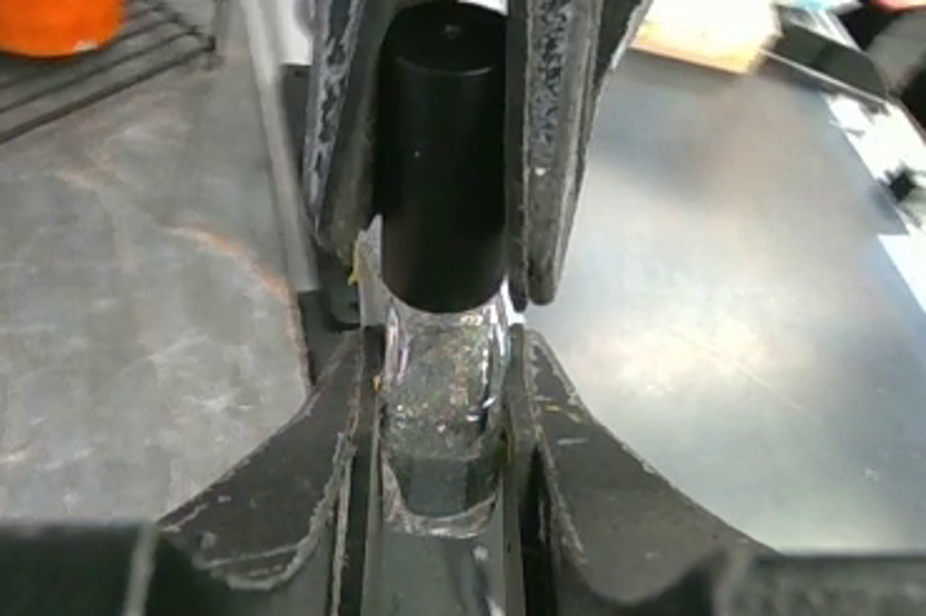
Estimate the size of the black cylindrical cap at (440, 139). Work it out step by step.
Actual size: about 3.6 cm
Opposite edges: (440, 3), (440, 311)
Size in the image = 311 - 3 = 308 px
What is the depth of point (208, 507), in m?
0.087
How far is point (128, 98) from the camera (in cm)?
57.7
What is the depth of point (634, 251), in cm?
64.3
